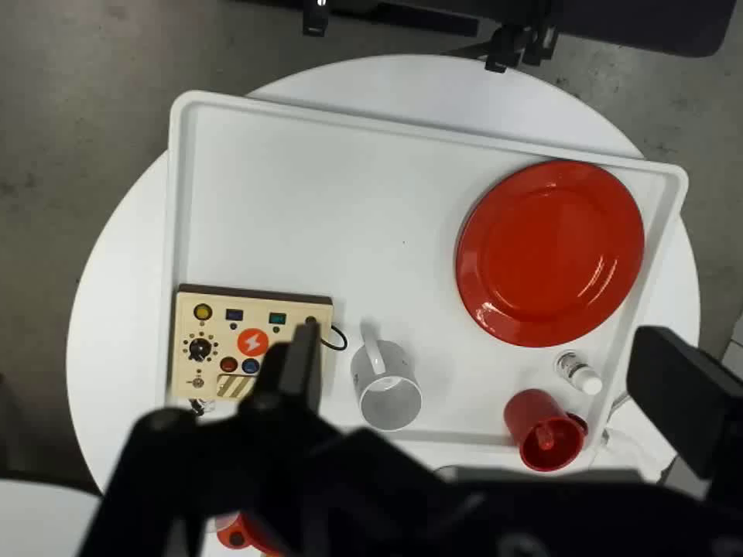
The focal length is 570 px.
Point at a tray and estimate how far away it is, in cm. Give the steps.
Location: (322, 198)
Edge pixels: (165, 249), (637, 322)
Apparent size = sqrt((637 - 165)^2 + (322 - 249)^2) = 478 px
True size ≈ 65.1 cm
Distance from the camera = focal length * true size / apparent size = 570 * 65.1 / 478 = 77.6 cm
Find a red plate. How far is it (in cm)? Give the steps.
Location: (549, 256)
Edge pixels: (479, 323), (620, 183)
Apparent size = sqrt((620 - 479)^2 + (323 - 183)^2) = 199 px
True size ≈ 25.6 cm
Distance from the camera = focal length * true size / apparent size = 570 * 25.6 / 199 = 73.3 cm
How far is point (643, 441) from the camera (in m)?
0.92
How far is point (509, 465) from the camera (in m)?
0.89
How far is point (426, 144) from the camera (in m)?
0.71
